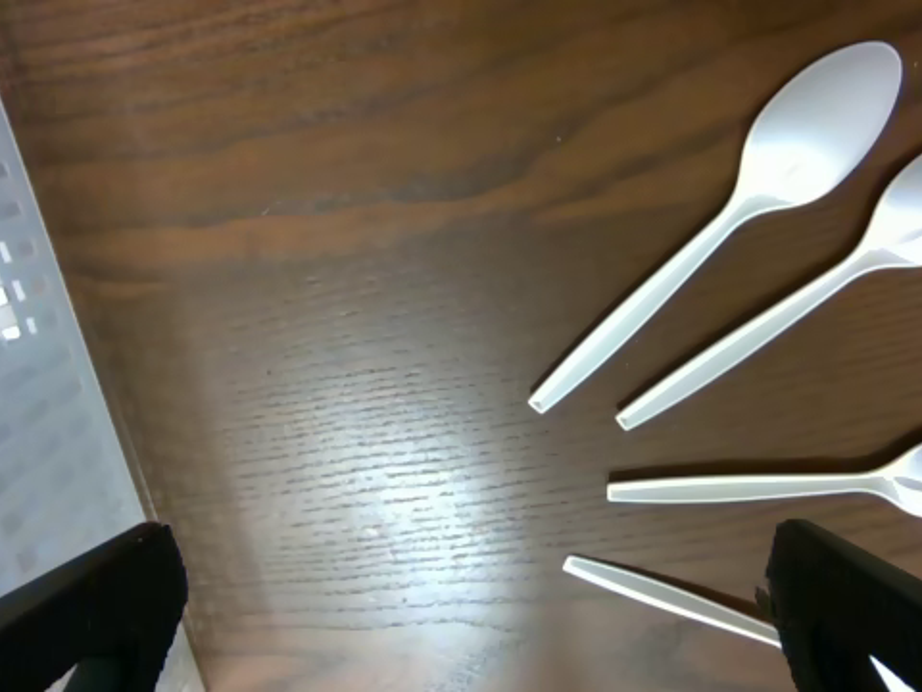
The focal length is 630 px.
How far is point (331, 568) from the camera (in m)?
0.27
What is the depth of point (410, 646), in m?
0.28
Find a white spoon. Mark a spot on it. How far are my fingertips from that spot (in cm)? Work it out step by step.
Where the fingertips would meet: pixel (461, 572), depth: about 9.5 cm
White spoon: pixel (817, 127), depth: about 20.3 cm
Ahead = object depth - fingertip depth = 20.3 - 9.5 = 10.8 cm
Right of the fingertips: about 11.6 cm
Down from the fingertips: about -10.6 cm
Total distance = sqrt(ahead^2 + right^2 + down^2) = sqrt(10.8^2 + 11.6^2 + (-10.6)^2) = 19.1 cm
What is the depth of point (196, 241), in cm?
23.1
